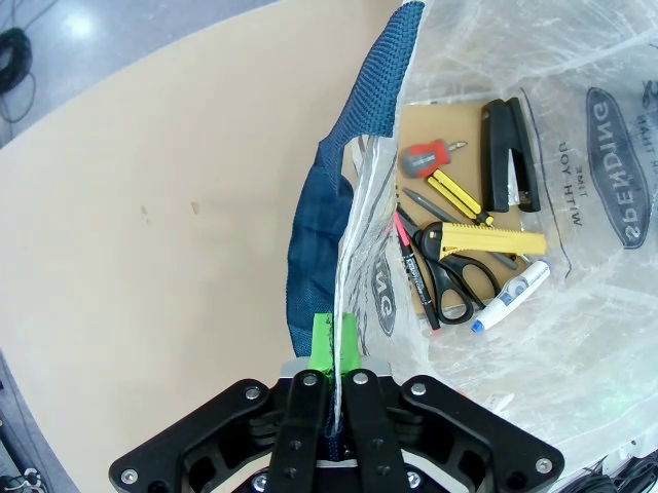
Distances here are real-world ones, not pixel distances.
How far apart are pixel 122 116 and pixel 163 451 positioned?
39.1 cm

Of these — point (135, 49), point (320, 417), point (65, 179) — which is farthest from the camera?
point (135, 49)

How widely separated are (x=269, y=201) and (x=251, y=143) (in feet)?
0.207

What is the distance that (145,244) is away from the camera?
1.198 feet

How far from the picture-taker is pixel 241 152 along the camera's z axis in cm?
36.0

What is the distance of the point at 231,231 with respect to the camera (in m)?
0.366

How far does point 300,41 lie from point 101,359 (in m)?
0.427

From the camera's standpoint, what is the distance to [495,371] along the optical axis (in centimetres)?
31.4

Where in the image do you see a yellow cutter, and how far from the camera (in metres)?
(483, 239), 0.332 metres

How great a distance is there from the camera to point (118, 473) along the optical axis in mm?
67

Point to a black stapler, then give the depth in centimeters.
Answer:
[508,153], 32.5 centimeters

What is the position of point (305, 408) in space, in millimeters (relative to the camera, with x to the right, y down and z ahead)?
(-6, 43, 95)

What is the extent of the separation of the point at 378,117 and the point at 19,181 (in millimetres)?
481

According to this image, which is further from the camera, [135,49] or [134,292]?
[135,49]

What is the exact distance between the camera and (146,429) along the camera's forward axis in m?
0.380

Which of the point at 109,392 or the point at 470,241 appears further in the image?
the point at 109,392

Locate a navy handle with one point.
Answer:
(318, 225)

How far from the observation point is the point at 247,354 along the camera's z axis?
1.232 feet

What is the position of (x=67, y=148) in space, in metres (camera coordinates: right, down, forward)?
(-0.310, -0.122, 0.355)

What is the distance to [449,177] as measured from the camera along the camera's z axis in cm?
35.1
